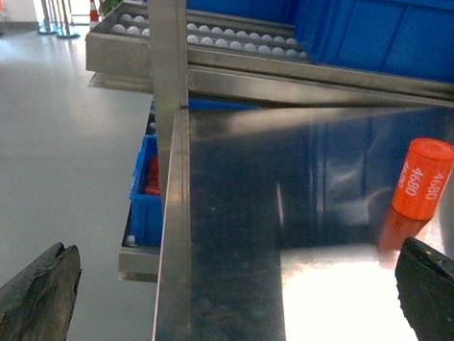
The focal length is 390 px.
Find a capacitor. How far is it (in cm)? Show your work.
Location: (423, 178)
Endpoints: (411, 218), (437, 140)
Size in the image = sqrt((437 - 411)^2 + (218 - 140)^2) = 82 px
Real size: about 9.3 cm
Distance = focal length * real size / size in the image = 390 * 9.3 / 82 = 44.2 cm
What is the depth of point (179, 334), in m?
0.311
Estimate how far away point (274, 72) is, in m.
0.759
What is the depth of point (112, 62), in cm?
72.9
